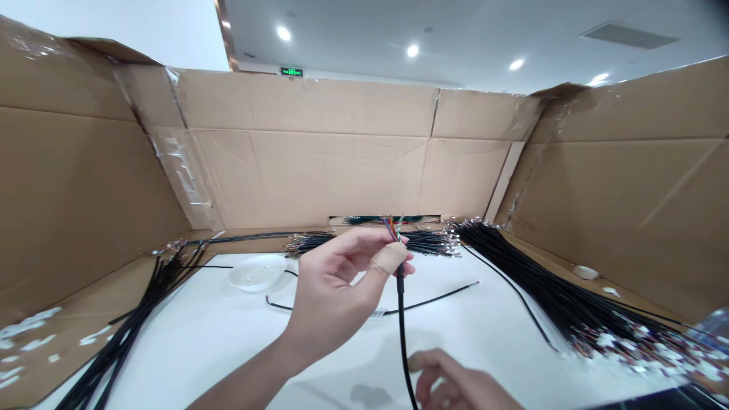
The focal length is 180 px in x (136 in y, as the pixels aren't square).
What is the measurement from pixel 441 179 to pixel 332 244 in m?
0.670

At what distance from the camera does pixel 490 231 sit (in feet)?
2.136

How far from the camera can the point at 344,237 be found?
0.133 meters

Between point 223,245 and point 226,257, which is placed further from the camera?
point 223,245

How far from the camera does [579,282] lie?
46.0cm

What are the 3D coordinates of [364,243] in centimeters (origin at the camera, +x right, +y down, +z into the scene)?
(-0.5, 4.4, 14.9)

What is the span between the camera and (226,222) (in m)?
0.676

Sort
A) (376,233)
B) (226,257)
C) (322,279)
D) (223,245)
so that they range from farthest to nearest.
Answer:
1. (223,245)
2. (226,257)
3. (376,233)
4. (322,279)

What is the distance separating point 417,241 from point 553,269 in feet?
1.234

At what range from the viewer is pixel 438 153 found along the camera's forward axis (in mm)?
653

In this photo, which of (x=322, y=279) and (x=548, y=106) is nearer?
(x=322, y=279)

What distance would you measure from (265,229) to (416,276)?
1.918 ft

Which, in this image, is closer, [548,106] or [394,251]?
[394,251]

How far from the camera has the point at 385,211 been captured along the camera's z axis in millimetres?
729

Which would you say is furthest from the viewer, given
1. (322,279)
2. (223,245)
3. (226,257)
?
(223,245)

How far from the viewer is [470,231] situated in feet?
2.212

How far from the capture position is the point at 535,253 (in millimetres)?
595

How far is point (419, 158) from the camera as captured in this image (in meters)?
0.643

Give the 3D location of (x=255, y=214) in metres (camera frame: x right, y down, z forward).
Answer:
(-0.422, 0.059, 0.669)

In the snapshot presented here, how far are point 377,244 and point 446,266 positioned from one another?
18.07 inches

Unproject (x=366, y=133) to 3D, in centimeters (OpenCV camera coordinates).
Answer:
(-1.6, -29.0, 58.0)

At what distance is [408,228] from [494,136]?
1.772ft

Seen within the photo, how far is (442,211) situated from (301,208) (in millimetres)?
570
